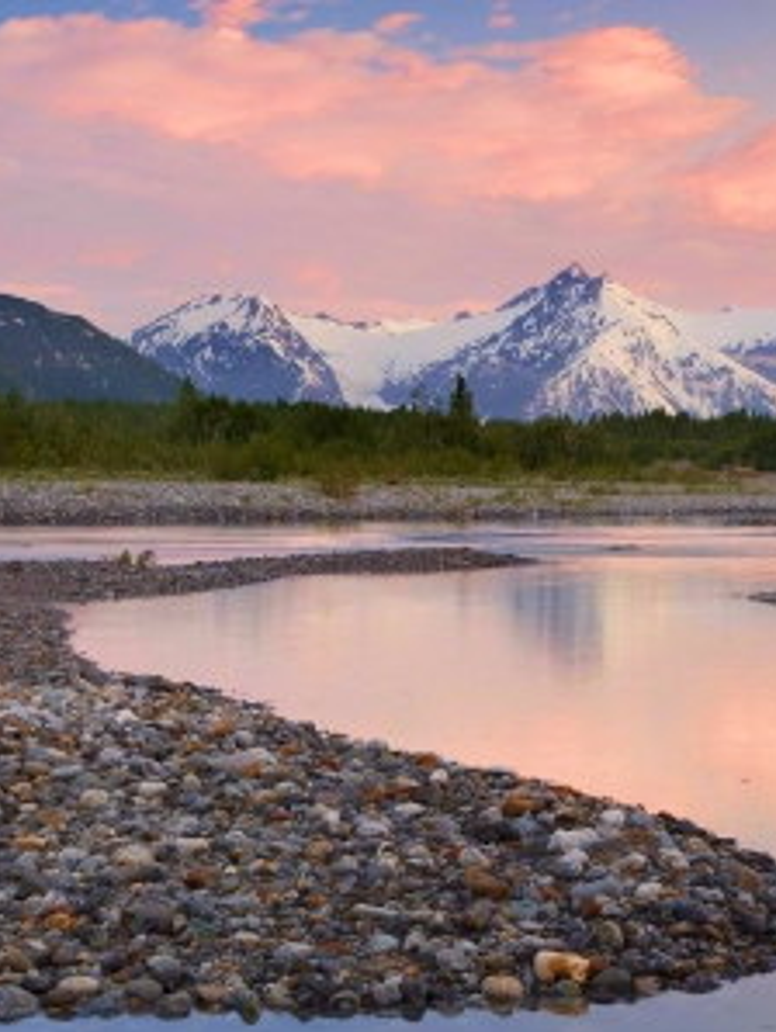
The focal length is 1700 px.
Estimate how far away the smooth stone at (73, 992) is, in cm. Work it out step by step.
Edges: (46, 995), (100, 983)
Physical size ≈ 27.7 cm
Apparent size = √((100 - 46)² + (995 - 983)²) = 55 px
Depth = focal length · physical size / apparent size = 1700 · 27.7 / 55 = 856.2 cm
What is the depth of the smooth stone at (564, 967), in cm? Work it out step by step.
Edges: (532, 966), (590, 966)
Physical size ≈ 30.8 cm
Apparent size = 590 - 532 = 58 px
Depth = focal length · physical size / apparent size = 1700 · 30.8 / 58 = 902.8 cm
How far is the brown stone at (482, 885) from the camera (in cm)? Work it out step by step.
Edges: (462, 873), (506, 897)
Physical size ≈ 29.9 cm
Apparent size = √((506 - 462)² + (897 - 873)²) = 50 px
Depth = focal length · physical size / apparent size = 1700 · 29.9 / 50 = 1016.6 cm
